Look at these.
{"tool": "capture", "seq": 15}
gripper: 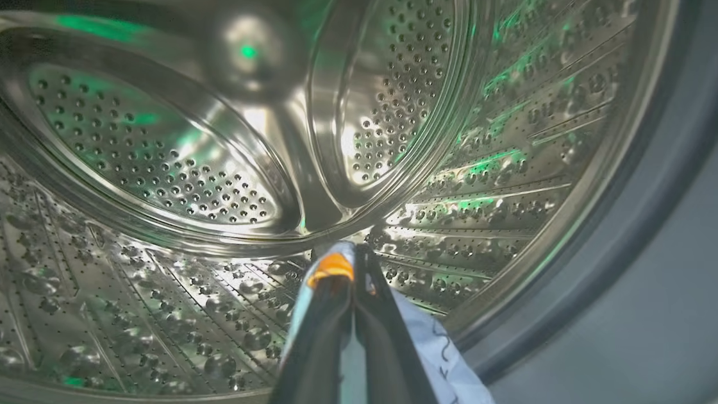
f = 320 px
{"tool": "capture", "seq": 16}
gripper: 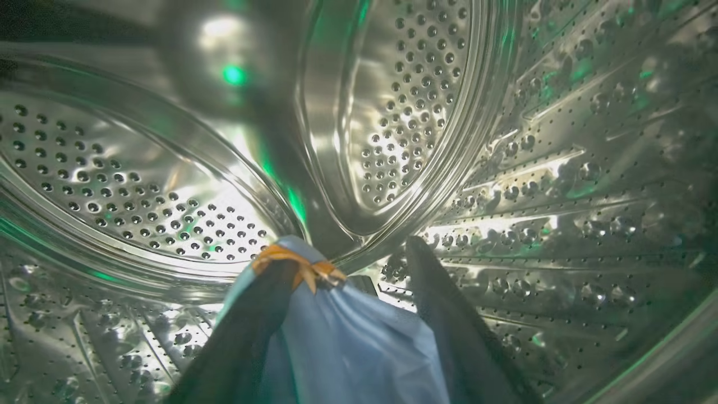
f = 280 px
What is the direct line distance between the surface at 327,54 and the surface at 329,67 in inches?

roughly 0.4 in

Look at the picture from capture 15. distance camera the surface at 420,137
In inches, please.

roughly 14.3 in

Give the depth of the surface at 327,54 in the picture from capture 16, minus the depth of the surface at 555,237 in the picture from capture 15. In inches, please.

2.9 in

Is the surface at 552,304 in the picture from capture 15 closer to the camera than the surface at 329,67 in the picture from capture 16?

yep

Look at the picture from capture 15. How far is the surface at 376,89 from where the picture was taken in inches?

roughly 13.5 in

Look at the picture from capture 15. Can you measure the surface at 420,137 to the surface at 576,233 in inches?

roughly 9.6 in

